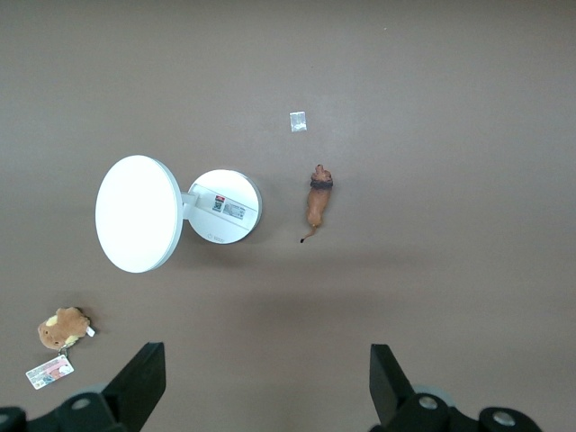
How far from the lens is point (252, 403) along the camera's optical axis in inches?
24.26

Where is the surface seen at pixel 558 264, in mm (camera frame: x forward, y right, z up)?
(557, 431, -71)

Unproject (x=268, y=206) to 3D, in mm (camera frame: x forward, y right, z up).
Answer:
(576, -36, 22)

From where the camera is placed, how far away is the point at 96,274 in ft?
1.99

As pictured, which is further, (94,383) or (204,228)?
(94,383)

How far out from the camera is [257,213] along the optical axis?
549 mm

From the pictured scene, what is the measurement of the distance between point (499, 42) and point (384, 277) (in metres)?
0.40

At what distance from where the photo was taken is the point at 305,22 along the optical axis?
0.54m

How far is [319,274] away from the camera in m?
0.58

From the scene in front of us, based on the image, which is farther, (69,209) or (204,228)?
(69,209)

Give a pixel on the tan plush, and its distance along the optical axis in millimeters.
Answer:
(62, 329), 587 millimeters

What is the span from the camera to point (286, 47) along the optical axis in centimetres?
54.5

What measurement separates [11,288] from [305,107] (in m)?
0.61

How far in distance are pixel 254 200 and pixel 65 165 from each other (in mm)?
337

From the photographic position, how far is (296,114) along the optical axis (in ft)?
1.82

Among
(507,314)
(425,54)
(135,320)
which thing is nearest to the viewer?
(425,54)

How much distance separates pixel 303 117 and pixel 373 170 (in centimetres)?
14.1

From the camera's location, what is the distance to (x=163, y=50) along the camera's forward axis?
0.56 m
